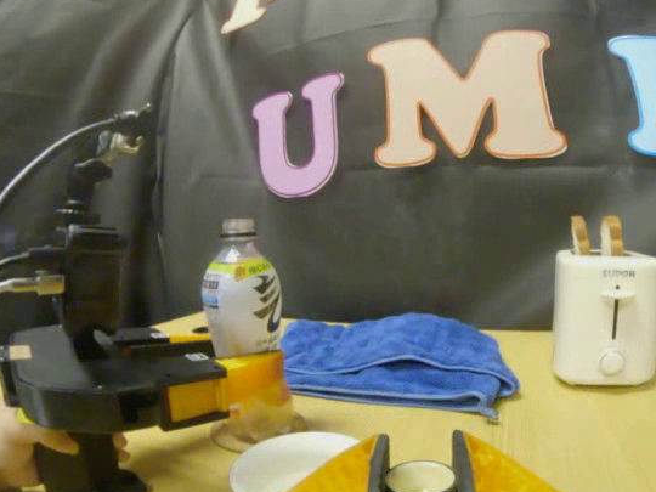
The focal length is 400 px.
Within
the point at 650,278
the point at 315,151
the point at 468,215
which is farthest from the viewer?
the point at 315,151

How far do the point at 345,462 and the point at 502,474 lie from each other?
52 mm

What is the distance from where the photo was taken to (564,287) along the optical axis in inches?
15.08

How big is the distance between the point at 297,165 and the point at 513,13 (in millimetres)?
650

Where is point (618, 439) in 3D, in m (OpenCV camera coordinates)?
(0.243, 0.191, 0.227)

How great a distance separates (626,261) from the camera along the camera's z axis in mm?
322

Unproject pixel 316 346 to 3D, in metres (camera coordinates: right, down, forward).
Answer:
(-0.020, 0.159, 0.534)

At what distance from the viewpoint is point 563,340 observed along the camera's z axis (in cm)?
37.5

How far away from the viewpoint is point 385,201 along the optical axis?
82.6 cm

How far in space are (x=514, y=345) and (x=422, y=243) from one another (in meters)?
0.317

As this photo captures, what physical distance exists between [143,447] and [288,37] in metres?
1.114

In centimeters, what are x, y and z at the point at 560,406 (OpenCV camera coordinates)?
(23.5, 19.0, 31.8)

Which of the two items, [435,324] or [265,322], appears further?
[435,324]

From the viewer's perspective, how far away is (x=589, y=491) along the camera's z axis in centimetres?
17.3

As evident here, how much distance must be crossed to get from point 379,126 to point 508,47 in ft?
1.137

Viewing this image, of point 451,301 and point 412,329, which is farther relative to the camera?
point 451,301

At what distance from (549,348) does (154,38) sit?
5.123 feet

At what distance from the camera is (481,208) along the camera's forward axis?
2.337 feet

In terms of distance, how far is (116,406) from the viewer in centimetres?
18.6

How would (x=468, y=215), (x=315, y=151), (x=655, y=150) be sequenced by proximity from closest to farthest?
(x=655, y=150) < (x=468, y=215) < (x=315, y=151)

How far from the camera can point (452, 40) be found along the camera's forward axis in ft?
2.393

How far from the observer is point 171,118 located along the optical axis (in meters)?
1.157
